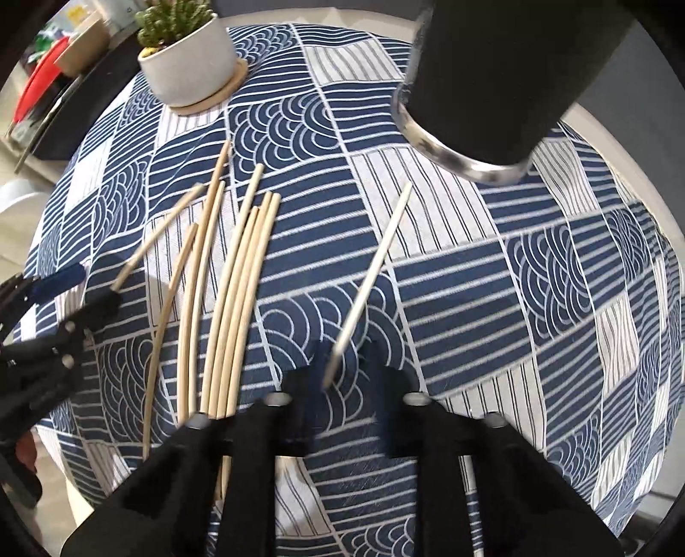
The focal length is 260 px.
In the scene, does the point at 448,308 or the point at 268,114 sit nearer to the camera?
the point at 448,308

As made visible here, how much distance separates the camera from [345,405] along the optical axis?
0.124 metres

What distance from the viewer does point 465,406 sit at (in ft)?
0.400

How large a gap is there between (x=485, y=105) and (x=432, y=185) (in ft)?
0.201

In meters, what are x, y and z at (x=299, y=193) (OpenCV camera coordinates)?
(-0.025, -0.053, 0.145)

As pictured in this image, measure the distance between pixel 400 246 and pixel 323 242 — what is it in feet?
0.135

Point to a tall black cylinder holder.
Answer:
(505, 77)

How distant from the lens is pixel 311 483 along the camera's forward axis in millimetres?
115

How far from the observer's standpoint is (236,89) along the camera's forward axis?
164 mm

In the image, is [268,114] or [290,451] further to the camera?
[268,114]

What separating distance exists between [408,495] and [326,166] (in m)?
0.202

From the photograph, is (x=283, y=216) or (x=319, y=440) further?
(x=283, y=216)

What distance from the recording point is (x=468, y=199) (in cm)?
14.4

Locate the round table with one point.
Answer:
(612, 142)

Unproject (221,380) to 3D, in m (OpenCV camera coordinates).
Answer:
(-0.066, 0.052, 0.125)

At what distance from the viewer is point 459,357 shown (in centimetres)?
12.7

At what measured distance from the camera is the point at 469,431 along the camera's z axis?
66mm

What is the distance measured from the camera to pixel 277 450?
0.065 meters

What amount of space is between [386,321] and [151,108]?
30.1 centimetres
